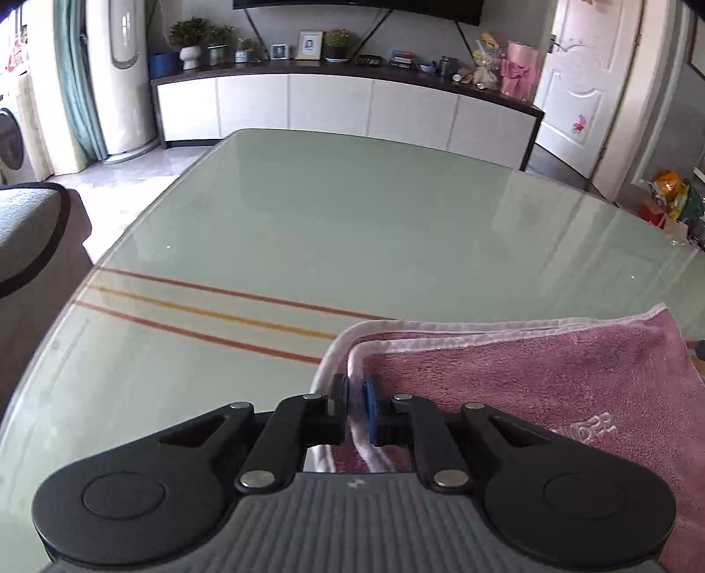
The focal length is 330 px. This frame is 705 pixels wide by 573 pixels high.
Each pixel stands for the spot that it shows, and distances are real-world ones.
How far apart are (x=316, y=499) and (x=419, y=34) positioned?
178.4 cm

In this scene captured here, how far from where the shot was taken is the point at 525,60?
1.063m

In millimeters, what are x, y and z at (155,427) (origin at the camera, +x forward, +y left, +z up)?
(145, 107, -64)

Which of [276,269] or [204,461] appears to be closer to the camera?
[204,461]

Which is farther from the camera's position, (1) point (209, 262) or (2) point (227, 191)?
(2) point (227, 191)

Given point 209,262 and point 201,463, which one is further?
point 209,262

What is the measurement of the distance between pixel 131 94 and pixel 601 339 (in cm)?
203.3

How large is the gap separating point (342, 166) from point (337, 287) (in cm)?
19.0

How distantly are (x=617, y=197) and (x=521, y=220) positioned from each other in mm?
2110

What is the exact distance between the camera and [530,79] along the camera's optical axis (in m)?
1.111

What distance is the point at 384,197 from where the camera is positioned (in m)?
0.309

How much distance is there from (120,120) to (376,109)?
1.363 meters

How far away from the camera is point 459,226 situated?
29.0cm

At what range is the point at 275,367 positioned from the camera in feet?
0.589

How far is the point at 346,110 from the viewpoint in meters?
1.265

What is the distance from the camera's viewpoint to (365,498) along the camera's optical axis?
2.18 inches

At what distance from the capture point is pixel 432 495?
0.056 metres

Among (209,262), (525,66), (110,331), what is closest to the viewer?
(110,331)

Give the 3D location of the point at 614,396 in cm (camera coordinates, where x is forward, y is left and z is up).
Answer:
(16.7, -17.4, -6.0)

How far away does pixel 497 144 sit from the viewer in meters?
1.264

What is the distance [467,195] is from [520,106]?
4.041ft

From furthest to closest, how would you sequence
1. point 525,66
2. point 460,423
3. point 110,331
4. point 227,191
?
point 525,66 > point 227,191 > point 110,331 > point 460,423

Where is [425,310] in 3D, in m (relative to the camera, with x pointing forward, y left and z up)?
(0.218, -0.047, -0.002)
